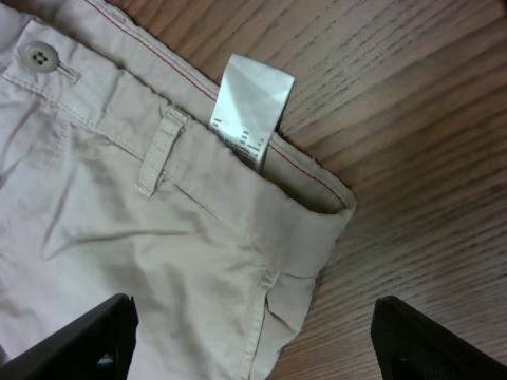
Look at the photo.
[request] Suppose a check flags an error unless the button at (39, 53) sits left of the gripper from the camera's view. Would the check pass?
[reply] yes
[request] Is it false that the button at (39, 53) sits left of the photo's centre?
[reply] no
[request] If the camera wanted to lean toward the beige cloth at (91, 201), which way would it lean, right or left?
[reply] left
